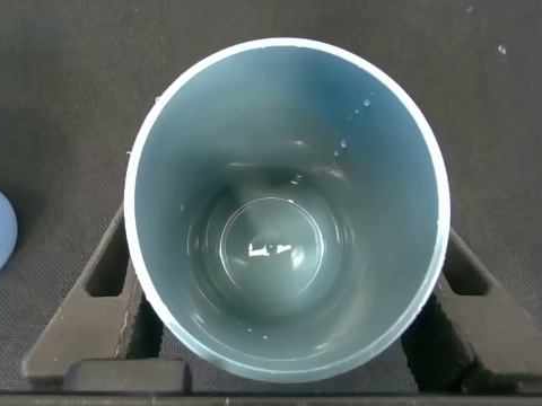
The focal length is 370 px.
dist the spot at (206, 43) to the spot at (360, 54)? (Unit: mm) Number only. Answer: 82
Which of these two is further from the camera: the spot at (75, 212), the spot at (54, 341)? Answer: spot at (75, 212)
The spot at (77, 300) or the spot at (360, 54): which one is farther away from the camera? Answer: spot at (360, 54)
What is the Euclidean distance between the spot at (0, 18) and the spot at (534, 96)? (Unit: mm) Number only. Answer: 288
From the viewpoint of this shot, is the spot at (206, 43) under 330 millimetres away? Answer: Yep
Give me the range from the camera to the spot at (0, 18). (Unit: mm) Number only. Answer: 192
